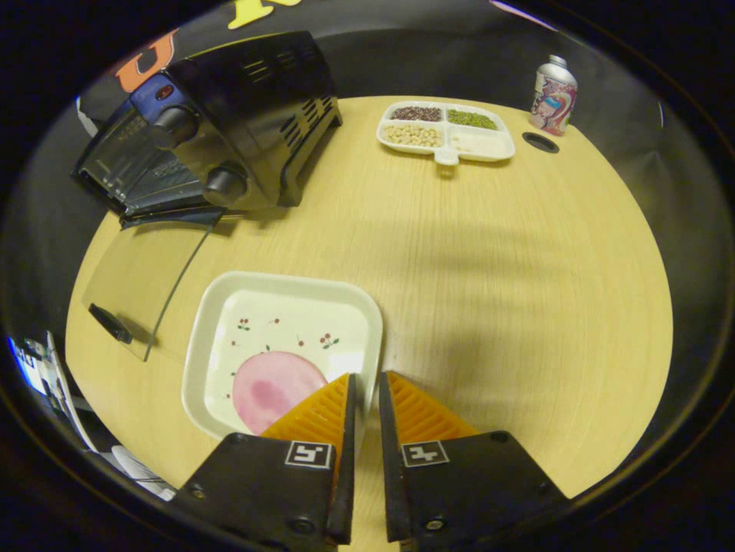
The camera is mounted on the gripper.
The surface at x=547, y=157 has a depth from the camera of 0.212 metres.
Seen from the camera, the surface at x=247, y=259 lies at a depth of 0.204 metres.
The surface at x=518, y=127 sits 0.249 metres from the camera.
